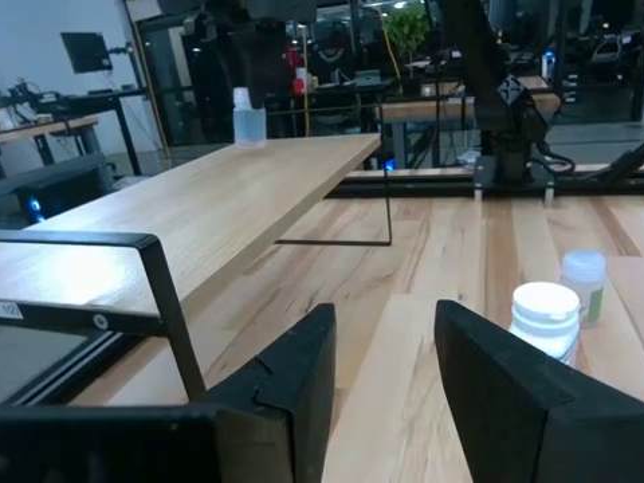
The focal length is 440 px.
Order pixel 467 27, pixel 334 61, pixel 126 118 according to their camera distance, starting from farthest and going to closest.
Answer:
1. pixel 126 118
2. pixel 334 61
3. pixel 467 27

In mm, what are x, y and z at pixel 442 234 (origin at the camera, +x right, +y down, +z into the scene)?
(169, -10, 601)

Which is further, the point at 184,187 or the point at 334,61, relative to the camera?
the point at 334,61

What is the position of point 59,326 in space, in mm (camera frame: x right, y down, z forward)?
(-124, 40, 210)

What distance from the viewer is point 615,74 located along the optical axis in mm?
3084

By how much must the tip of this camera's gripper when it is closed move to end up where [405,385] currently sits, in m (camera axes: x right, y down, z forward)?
(0.050, 0.092, 0.226)

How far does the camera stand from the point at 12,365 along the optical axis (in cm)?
39.8

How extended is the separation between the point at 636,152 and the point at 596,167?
84mm

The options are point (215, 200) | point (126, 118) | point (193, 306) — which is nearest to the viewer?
point (193, 306)

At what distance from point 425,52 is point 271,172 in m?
2.28

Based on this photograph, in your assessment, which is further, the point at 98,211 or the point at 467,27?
the point at 467,27

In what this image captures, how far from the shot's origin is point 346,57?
2693mm

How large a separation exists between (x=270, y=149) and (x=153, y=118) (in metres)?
3.32

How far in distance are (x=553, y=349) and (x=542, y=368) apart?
0.23m

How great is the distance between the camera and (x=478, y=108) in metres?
0.65

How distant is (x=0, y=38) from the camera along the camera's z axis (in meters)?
3.43

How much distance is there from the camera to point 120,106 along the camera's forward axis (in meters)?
3.20

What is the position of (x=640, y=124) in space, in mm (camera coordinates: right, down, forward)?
(2525, -931, 3296)

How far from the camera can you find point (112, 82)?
350.9 centimetres

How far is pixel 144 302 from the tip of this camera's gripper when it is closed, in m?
0.13

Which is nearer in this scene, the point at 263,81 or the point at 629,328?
the point at 629,328

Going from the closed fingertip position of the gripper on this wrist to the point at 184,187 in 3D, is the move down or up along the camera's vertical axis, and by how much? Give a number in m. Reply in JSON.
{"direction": "up", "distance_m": 0.067}

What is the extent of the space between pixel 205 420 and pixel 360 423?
296 millimetres

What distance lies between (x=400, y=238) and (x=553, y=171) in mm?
329

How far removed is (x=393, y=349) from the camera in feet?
1.24

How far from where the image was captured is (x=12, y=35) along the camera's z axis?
345.3 cm

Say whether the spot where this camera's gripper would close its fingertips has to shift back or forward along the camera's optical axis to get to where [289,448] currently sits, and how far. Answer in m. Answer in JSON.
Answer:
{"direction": "back", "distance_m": 0.052}
